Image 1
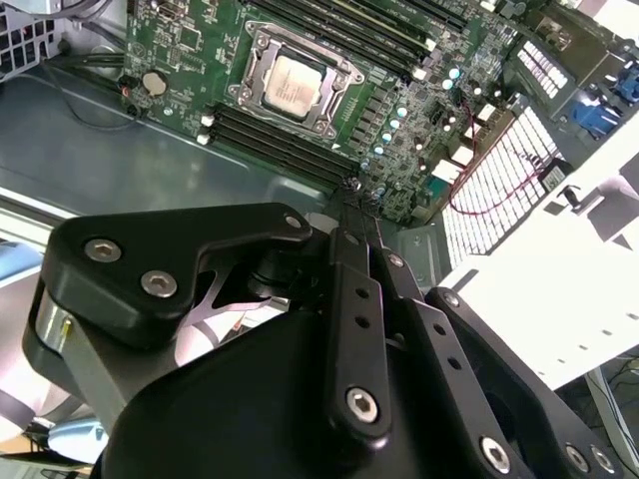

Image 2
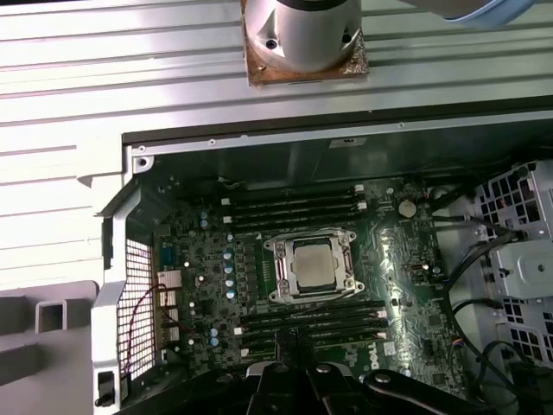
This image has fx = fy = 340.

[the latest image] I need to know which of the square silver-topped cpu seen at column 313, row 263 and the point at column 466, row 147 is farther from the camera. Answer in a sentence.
That would be the square silver-topped cpu seen at column 313, row 263.
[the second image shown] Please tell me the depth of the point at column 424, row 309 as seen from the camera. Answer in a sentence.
The camera is 367 millimeters from the point at column 424, row 309.
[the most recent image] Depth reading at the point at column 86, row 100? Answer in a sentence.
It's roughly 431 millimeters from the lens.
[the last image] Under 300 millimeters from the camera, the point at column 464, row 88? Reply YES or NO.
NO.
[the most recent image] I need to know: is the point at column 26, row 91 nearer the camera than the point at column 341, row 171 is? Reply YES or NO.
NO.
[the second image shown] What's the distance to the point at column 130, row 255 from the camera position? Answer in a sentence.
I'd say 286 millimeters.
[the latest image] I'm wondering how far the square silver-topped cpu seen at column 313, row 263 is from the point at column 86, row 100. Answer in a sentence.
They're about 347 millimeters apart.
